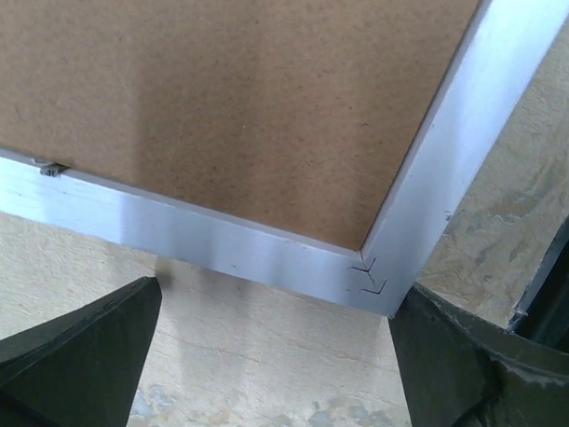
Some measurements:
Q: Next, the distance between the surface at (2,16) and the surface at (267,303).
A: It's about 121 millimeters.
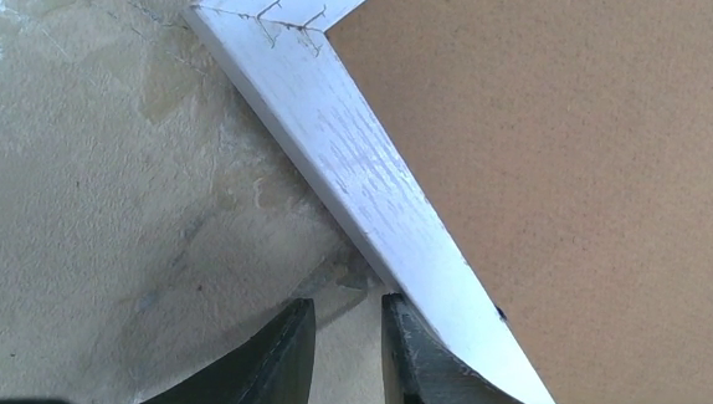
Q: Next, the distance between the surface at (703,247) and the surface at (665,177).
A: It's about 39 millimeters.
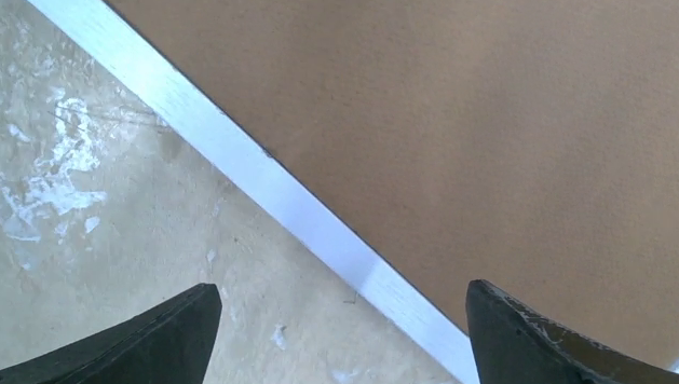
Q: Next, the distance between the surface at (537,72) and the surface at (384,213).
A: It's about 92 millimeters.
